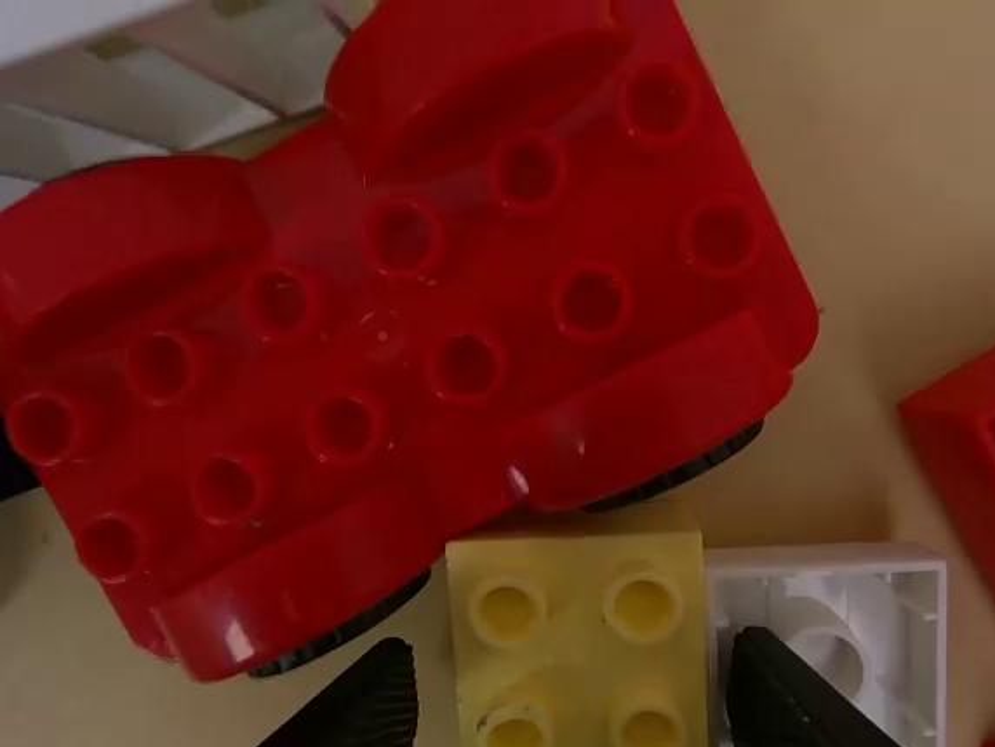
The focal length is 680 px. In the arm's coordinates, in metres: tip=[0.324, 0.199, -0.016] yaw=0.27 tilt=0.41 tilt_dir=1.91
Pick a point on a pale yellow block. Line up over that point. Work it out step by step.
Pale yellow block: at (583, 669)
Going straight down, the gripper lands at: (575, 671)
Offset right in the picture ≈ 0.001 m
Offset up in the picture ≈ 0.005 m
Picture right, in the arm's axes = (cos(yaw), sin(yaw)) = (cos(0.27), sin(0.27)) = (0.964, 0.267)
Picture up, in the arm's axes = (-sin(yaw), cos(yaw)) = (-0.267, 0.964)
Move = offset right × picture right + offset up × picture up = 0.001 × (0.964, 0.267) + 0.005 × (-0.267, 0.964) = (0.000, 0.005) m
New position = tip + move = (0.324, 0.199) + (0.000, 0.005) = (0.324, 0.204) m
Length of the move = √(0.000² + 0.005²) = 0.005 m
Lined up before the move (within 0.02 m)? 0.005 < 0.02, so yes
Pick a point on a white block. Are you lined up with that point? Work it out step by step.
White block: at (921, 669)
Going straight down, the gripper lands at: (575, 671)
Offset right in the picture ≈ 0.048 m
Offset up in the picture ≈ -0.001 m
Picture right, in the arm's axes = (cos(yaw), sin(yaw)) = (cos(0.27), sin(0.27)) = (0.964, 0.267)
Picture up, in the arm's axes = (-sin(yaw), cos(yaw)) = (-0.267, 0.964)
Move = offset right × picture right + offset up × picture up = 0.048 × (0.964, 0.267) + (-0.001) × (-0.267, 0.964) = (0.047, 0.012) m
New position = tip + move = (0.324, 0.199) + (0.047, 0.012) = (0.371, 0.211) m
Length of the move = √(0.047² + 0.012²) = 0.049 m
Lined up (within 0.02 m)? 0.049 ≥ 0.02, so no
